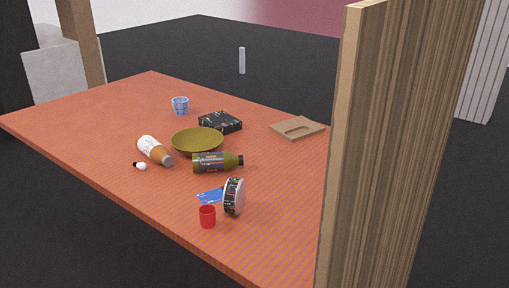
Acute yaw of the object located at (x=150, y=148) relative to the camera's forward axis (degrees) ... 40°
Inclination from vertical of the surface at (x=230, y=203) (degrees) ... 13°
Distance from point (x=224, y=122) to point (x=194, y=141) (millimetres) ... 128 mm
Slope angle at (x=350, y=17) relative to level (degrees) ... 90°
